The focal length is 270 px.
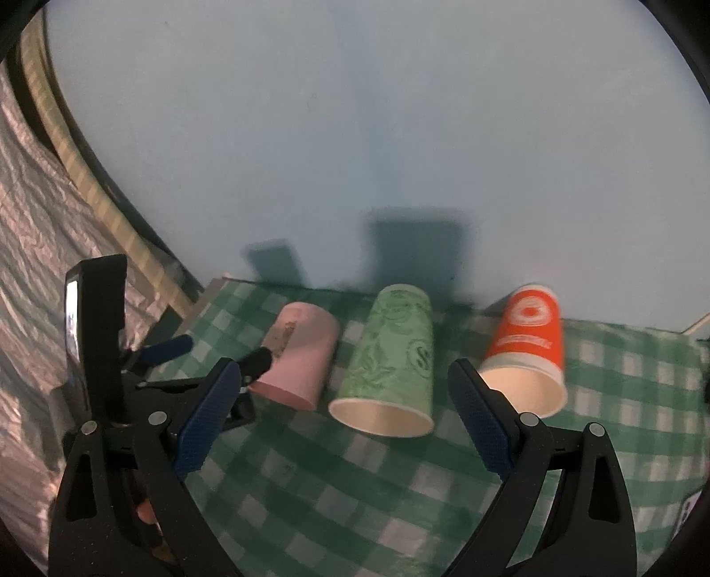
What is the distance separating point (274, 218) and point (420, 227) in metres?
0.160

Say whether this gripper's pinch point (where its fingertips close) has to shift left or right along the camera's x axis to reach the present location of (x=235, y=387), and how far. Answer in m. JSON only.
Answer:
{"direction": "left", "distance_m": 0.046}

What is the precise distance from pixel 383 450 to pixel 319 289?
0.223 meters

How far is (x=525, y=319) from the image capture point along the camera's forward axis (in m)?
0.190

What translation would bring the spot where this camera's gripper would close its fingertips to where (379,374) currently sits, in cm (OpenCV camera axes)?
(2.3, 2.4, 5.6)

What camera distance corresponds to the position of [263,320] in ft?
1.178

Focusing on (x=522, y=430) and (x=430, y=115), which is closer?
(x=522, y=430)

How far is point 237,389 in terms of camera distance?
4.04 inches

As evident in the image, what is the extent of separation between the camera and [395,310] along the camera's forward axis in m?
0.231

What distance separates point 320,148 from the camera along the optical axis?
0.204 m

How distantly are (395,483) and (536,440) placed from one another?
18.3 cm

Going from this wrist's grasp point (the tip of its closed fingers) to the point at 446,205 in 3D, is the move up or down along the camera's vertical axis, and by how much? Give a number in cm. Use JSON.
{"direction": "up", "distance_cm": 10.2}

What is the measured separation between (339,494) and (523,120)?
320 millimetres

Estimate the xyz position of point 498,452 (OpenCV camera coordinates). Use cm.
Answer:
(4.6, 4.9, 6.2)

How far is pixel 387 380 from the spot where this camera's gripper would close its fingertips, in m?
0.063

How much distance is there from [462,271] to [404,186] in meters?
0.102

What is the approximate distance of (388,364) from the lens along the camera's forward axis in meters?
0.190

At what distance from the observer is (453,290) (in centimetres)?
27.2

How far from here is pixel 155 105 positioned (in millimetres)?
207

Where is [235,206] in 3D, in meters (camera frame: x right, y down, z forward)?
(-0.132, -0.099, 0.303)

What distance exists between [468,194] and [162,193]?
1.379 ft

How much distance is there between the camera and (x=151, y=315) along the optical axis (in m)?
0.489

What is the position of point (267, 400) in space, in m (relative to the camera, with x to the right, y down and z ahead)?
(-0.086, 0.123, 0.278)

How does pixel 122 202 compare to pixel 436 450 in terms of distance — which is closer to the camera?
pixel 436 450

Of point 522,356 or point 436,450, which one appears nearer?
point 522,356

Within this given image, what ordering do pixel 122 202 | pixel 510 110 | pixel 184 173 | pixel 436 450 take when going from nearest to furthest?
1. pixel 510 110
2. pixel 436 450
3. pixel 184 173
4. pixel 122 202

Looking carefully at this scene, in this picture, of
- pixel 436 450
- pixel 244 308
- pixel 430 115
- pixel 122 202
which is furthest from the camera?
pixel 122 202
